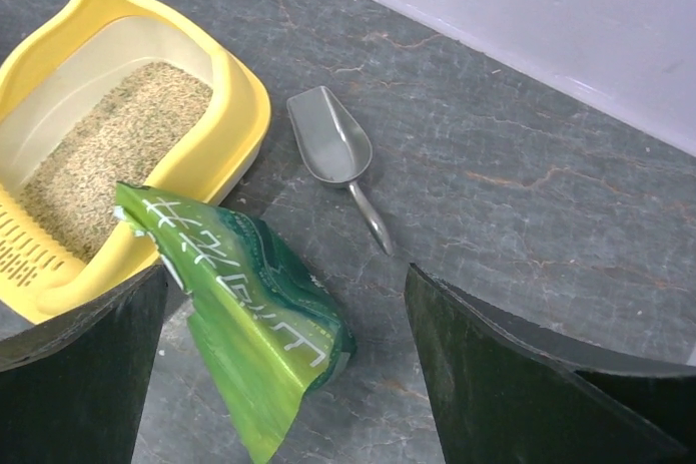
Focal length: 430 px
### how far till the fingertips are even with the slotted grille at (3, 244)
19.5 centimeters in the pointing direction.

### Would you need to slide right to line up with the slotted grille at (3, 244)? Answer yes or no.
no

